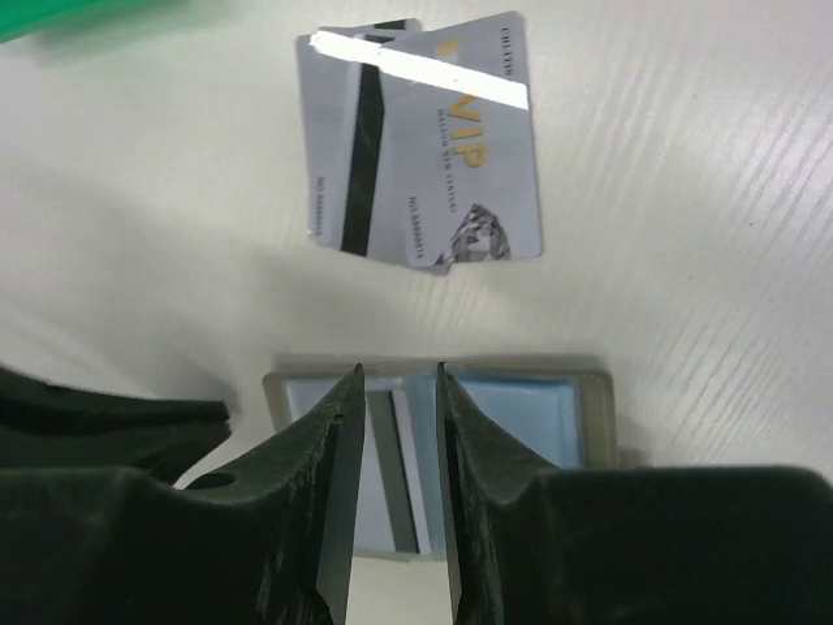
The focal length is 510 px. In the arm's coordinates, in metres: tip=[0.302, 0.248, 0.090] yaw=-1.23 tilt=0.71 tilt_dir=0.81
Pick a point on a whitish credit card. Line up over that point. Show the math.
Whitish credit card: at (461, 143)
Where the gripper would land: (466, 323)
Gap right in the image ≈ -0.001 m
Gap up in the image ≈ 0.072 m
Image right, in the arm's axes = (cos(yaw), sin(yaw)) = (cos(-1.23), sin(-1.23)) = (0.334, -0.942)
Image up, in the arm's axes = (-sin(yaw), cos(yaw)) = (0.942, 0.334)
Move = gap right · image right + gap up · image up = -0.001 · (0.334, -0.942) + 0.072 · (0.942, 0.334) = (0.067, 0.025) m
New position = tip + move = (0.302, 0.248) + (0.067, 0.025) = (0.369, 0.273) m
Length of the move = √(0.067² + 0.025²) = 0.072 m
Lined up before moving (within 0.02 m)? 0.072 ≥ 0.02, so no
